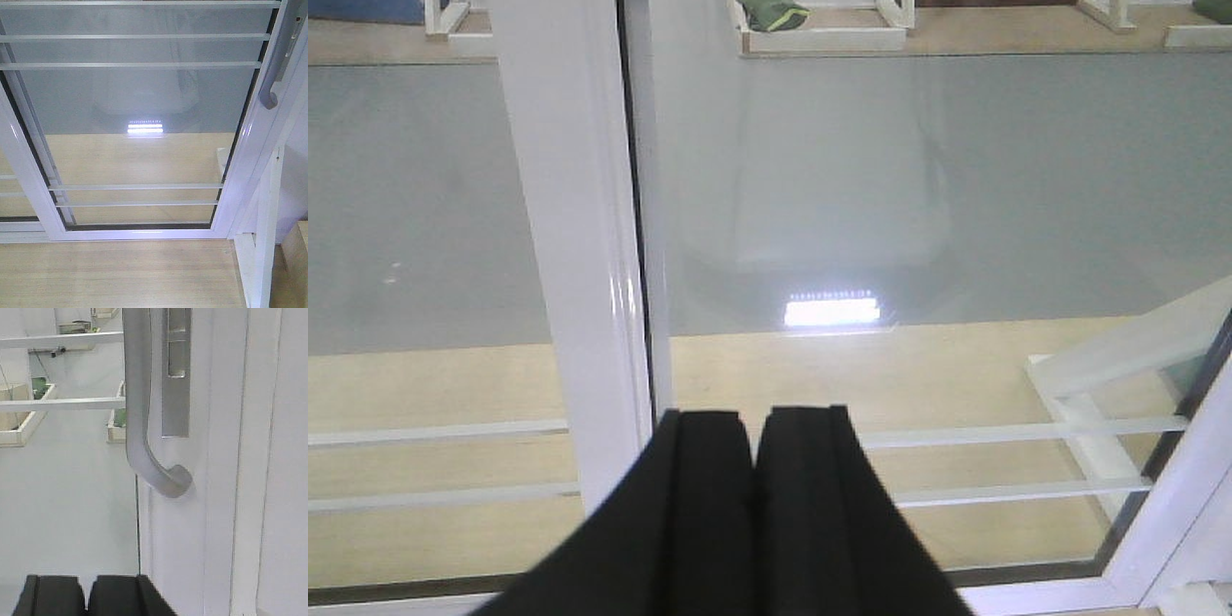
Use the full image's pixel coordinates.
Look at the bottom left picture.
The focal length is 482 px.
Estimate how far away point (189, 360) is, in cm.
46.7
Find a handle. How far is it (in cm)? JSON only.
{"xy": [139, 391], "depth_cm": 43.7}
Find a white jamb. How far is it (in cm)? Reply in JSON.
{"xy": [245, 458], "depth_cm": 51.1}
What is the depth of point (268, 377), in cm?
47.3
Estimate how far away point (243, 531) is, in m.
0.549
